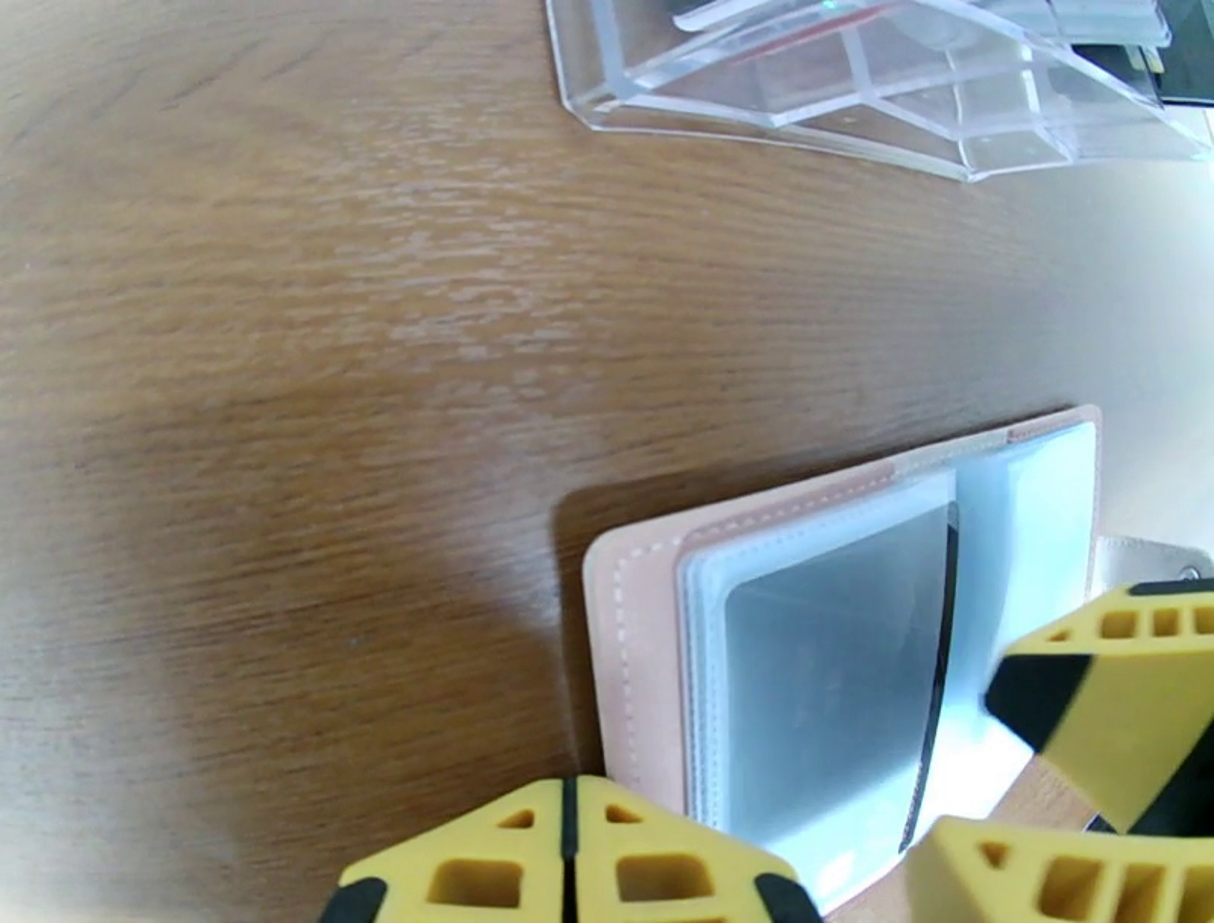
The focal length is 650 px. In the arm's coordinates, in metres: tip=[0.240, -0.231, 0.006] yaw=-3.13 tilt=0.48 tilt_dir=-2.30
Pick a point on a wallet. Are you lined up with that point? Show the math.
Wallet: at (798, 642)
Going straight down, the gripper lands at: (592, 792)
Offset right in the picture ≈ 0.033 m
Offset up in the picture ≈ 0.022 m
Picture right, in the arm's axes = (cos(yaw), sin(yaw)) = (cos(-3.13), sin(-3.13)) = (-1.000, -0.012)
Picture up, in the arm's axes = (-sin(yaw), cos(yaw)) = (0.012, -1.000)
Move = offset right × picture right + offset up × picture up = 0.033 × (-1.000, -0.012) + 0.022 × (0.012, -1.000) = (-0.033, -0.022) m
Target = tip + move = (0.240, -0.231) + (-0.033, -0.022) = (0.207, -0.253) m
Length of the move = √((-0.033)² + (-0.022)²) = 0.040 m
Lined up (within 0.02 m)? 0.040 ≥ 0.02, so no
